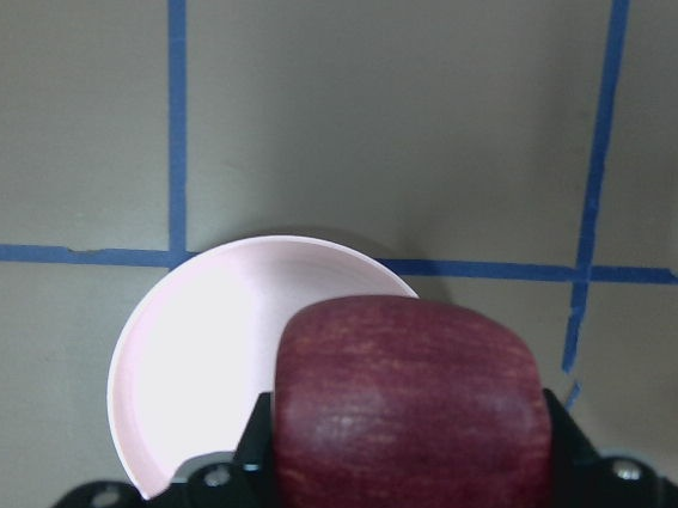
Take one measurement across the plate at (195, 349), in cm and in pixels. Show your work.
Physical span ~ 16.7 cm
Edge pixels: (113, 435), (339, 245)
Span in the image = sqrt((339 - 113)**2 + (435 - 245)**2) = 295 px
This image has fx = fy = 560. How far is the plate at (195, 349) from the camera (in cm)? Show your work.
Depth = focal length * physical span / span in the image = 560 * 16.7 / 295 = 31.7 cm
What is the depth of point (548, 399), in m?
0.143
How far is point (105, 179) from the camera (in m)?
0.316
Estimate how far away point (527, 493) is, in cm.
11.9
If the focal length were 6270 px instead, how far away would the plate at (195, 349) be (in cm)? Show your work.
Depth = focal length * physical span / span in the image = 6270 * 16.7 / 295 = 354.9 cm
